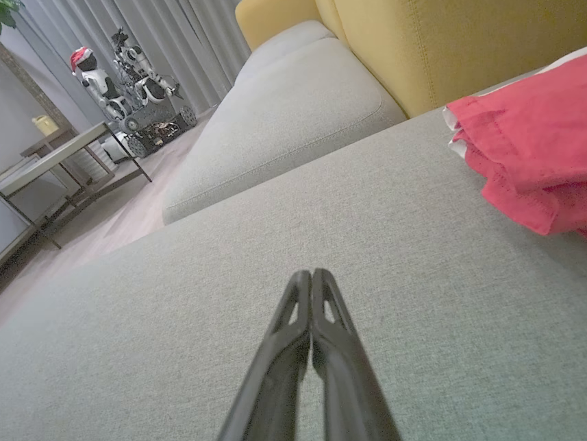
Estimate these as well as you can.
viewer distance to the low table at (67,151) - 2.08 m
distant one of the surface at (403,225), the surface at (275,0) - the surface at (275,0)
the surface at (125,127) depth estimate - 3.35 m
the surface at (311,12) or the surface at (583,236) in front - the surface at (583,236)
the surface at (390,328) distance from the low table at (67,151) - 2.38 m
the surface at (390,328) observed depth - 0.20 m
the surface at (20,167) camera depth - 2.50 m
